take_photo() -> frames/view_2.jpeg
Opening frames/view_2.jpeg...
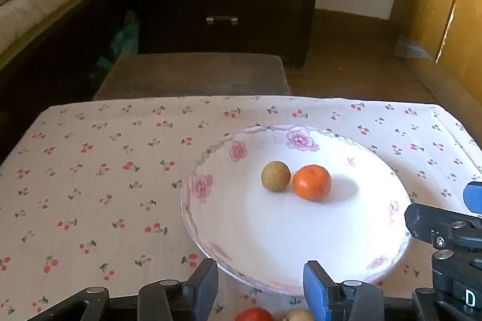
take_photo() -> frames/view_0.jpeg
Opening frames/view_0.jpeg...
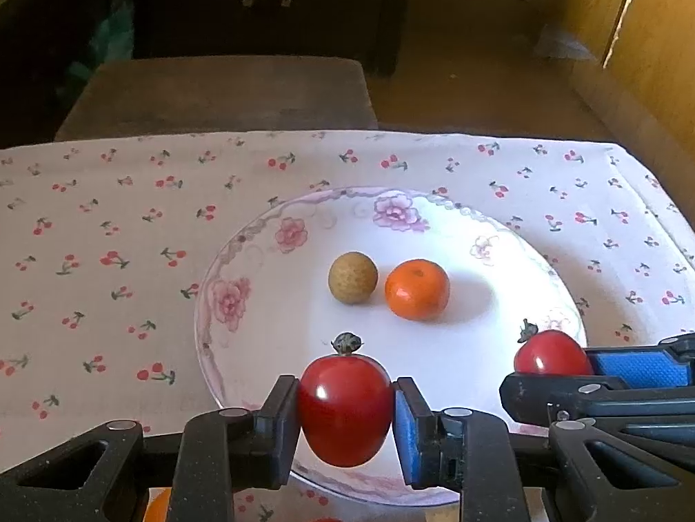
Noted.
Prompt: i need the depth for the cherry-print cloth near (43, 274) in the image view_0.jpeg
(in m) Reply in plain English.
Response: The distance between the lens and the cherry-print cloth near (43, 274) in the image view_0.jpeg is 0.265 m.

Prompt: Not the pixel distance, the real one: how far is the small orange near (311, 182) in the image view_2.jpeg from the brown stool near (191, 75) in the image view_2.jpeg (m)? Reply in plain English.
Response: The actual distance between the small orange near (311, 182) in the image view_2.jpeg and the brown stool near (191, 75) in the image view_2.jpeg is close to 0.289 m.

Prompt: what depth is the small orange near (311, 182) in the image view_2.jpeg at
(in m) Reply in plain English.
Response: The photo places the small orange near (311, 182) in the image view_2.jpeg at a depth of 0.280 m.

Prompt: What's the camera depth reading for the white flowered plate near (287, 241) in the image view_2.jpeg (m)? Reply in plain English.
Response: From where the picture was taken, the white flowered plate near (287, 241) in the image view_2.jpeg is about 0.262 m away.

